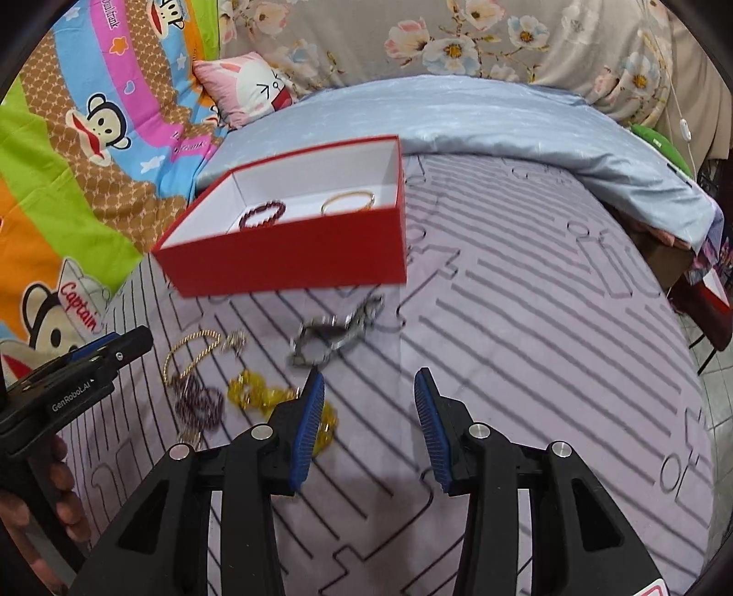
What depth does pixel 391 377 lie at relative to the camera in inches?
6.61

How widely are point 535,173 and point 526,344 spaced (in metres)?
0.296

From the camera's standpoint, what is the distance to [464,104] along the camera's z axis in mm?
533

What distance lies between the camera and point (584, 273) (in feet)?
0.615

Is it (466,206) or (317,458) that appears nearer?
(317,458)

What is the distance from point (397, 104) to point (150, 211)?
0.623 meters

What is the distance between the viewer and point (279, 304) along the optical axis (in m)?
0.223

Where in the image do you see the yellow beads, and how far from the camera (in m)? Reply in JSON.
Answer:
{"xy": [256, 392], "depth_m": 0.166}

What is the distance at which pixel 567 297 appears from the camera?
0.177 metres

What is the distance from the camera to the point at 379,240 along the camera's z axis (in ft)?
0.604

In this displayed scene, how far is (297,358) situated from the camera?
183 mm

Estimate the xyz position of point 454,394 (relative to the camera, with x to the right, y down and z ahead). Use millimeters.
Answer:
(49, 49, 153)

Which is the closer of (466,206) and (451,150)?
(466,206)

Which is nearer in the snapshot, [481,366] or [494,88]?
[481,366]

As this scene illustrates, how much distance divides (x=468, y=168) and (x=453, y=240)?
175 mm

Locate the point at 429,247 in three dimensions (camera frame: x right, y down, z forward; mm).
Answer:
(52, -52, 238)

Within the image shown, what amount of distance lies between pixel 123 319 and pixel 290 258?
253mm

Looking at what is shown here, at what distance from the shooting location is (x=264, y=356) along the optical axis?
192 millimetres
